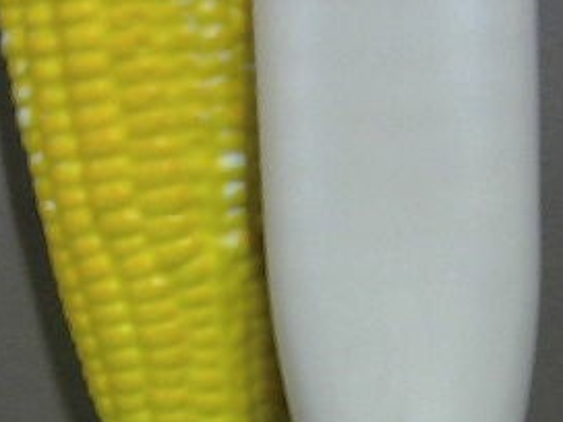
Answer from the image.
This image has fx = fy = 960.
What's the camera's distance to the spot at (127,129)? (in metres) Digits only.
0.14
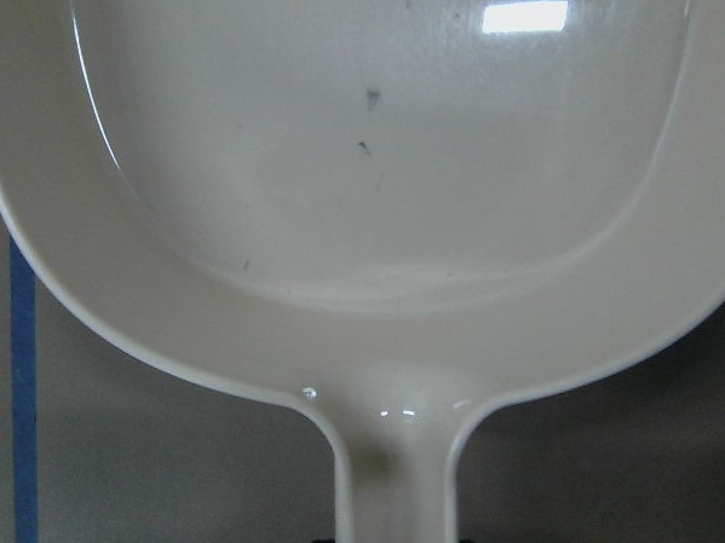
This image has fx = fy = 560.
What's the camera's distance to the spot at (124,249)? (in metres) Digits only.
0.17
